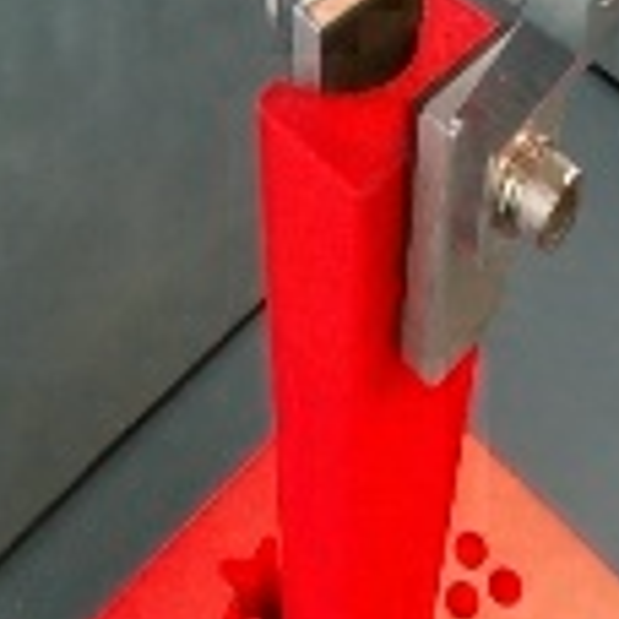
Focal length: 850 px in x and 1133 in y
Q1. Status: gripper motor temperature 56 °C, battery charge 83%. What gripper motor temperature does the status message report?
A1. The status message reports a gripper motor temperature of 56 °C.

Q2. Which one is more distant from the lens: the point at (209, 279) or the point at (426, 469)?
A2. point at (209, 279)

Q3. how far away is the tall red pole @ (361, 458) from the camera in this shot
In meters, please.
A3. 0.159

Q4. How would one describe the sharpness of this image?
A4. Blurry and low in resolution

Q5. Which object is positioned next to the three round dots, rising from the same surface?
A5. The red post is next to the three round dots.

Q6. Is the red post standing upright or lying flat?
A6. Standing upright

Q7. What distance is there between the tall red pole @ (361, 458) and the point at (485, 366) in meters?
A7. 0.342

